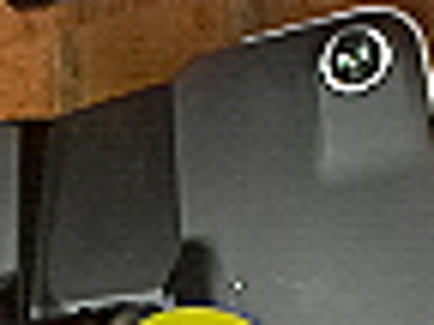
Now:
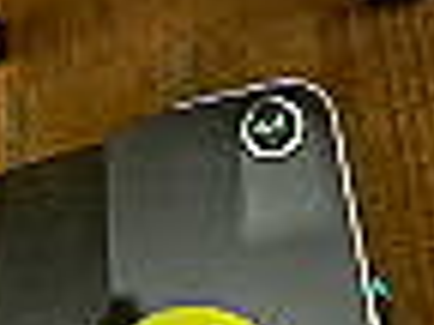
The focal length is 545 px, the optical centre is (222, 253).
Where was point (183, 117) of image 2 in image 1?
[256, 51]
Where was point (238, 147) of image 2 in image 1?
[316, 81]
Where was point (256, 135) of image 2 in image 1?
[336, 68]
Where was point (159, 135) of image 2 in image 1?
[230, 71]
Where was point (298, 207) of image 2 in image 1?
[383, 145]
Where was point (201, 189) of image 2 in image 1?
[277, 127]
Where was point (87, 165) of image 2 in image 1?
[151, 106]
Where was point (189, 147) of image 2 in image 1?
[263, 83]
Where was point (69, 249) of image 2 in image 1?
[136, 193]
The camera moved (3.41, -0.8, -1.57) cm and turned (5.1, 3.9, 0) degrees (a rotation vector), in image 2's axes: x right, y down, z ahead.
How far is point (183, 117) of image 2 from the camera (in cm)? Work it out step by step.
Match in image 1: (256, 51)
Lens distortion: small
Without the rotation = (256, 51) rotated by (-5.1, -3.9, 0) degrees = (218, 105)
Disparity in x = 218 - 183 = 35 px
Pixels from centre = 218 - 222 = -4 px
Depth = (focal length * move right - pixels from centre * move ahead) / disparity = (545 * 3.41 - (-4) * (-1.57)) / 35 = (1858.45 - 6.28) / 35 = 1852.17 / 35 = 52.9 cm
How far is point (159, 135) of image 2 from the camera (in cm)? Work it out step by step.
Match in image 1: (230, 71)
Lens distortion: small
Without the rotation = (230, 71) rotated by (-5.1, -3.9, 0) degrees = (193, 123)
Disparity in x = 193 - 159 = 34 px
Pixels from centre = 193 - 222 = -29 px
Depth = (focal length * move right - pixels from centre * move ahead) / disparity = (545 * 3.41 - (-29) * (-1.57)) / 34 = (1858.45 - 45.53) / 34 = 1812.92 / 34 = 53.3 cm
